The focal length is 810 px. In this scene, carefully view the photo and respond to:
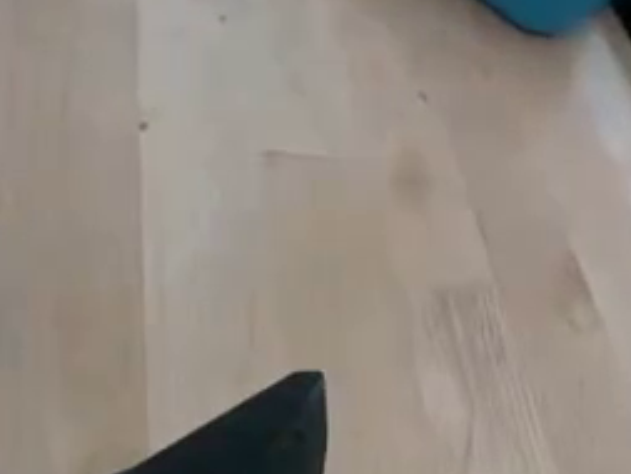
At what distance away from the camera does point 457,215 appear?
351 millimetres

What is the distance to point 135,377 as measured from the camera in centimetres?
26.5

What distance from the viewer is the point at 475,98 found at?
1.338 ft

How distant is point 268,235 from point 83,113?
8.5 centimetres

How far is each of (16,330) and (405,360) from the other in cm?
12.7

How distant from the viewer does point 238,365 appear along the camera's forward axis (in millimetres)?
276

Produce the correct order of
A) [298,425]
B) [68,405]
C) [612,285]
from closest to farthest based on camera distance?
[298,425], [68,405], [612,285]

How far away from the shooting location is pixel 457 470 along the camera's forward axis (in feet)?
0.889

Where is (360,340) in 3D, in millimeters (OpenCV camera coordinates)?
(17, 38, 295)

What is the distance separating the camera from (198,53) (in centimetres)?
37.0

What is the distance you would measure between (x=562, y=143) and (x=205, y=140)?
184 mm

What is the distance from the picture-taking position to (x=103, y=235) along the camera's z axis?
0.296 m

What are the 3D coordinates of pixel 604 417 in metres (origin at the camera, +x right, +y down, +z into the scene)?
(0.113, 0.071, 0.301)

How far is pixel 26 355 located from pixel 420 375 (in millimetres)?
128

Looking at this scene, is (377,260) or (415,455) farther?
(377,260)

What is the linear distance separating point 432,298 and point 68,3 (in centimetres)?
19.8

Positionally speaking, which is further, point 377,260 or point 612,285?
point 612,285

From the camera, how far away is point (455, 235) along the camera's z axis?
34.3 centimetres

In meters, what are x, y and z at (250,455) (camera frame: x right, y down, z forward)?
(-0.006, 0.021, 0.081)

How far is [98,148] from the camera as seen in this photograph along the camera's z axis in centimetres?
32.0

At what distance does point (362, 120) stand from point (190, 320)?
13.7 cm

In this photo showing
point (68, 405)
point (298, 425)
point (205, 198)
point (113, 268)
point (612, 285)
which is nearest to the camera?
point (298, 425)

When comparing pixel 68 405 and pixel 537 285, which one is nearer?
pixel 68 405
